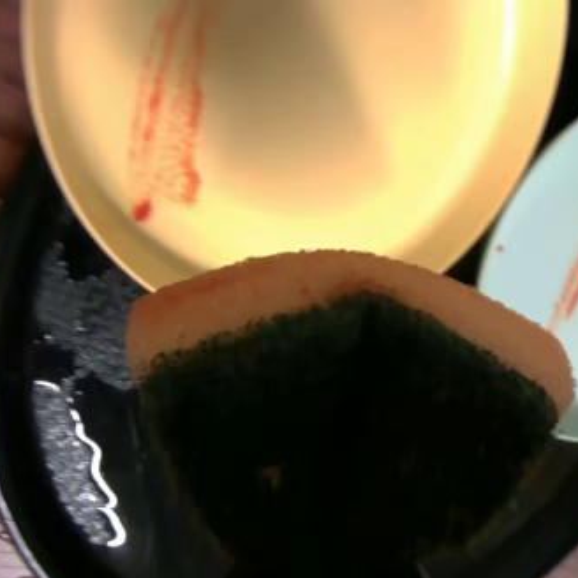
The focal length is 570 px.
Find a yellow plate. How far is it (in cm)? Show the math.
Pixel: (277, 125)
Edges: (44, 144), (534, 144)
Apparent span = 534 - 44 = 490 px
Physical span: about 17.5 cm
Depth = focal length * physical span / apparent span = 570 * 17.5 / 490 = 20.4 cm
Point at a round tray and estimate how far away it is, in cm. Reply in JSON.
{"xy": [113, 547], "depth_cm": 24.8}
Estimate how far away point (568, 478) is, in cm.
35.4
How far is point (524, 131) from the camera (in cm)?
22.4
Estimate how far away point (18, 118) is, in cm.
18.8
